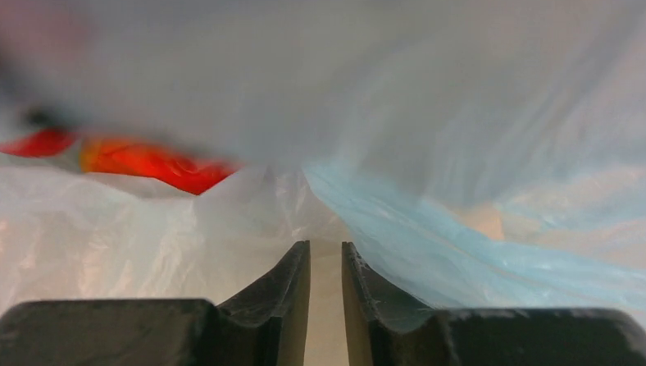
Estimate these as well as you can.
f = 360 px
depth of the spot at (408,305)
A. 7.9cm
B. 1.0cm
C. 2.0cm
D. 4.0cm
A.
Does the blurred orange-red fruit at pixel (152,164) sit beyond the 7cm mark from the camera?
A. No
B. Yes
B.
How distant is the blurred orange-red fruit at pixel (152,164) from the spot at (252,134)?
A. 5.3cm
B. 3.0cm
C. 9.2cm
A.
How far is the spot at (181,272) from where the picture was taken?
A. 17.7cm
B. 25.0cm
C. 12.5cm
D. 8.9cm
A.
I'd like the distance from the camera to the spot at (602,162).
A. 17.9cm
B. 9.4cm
A.
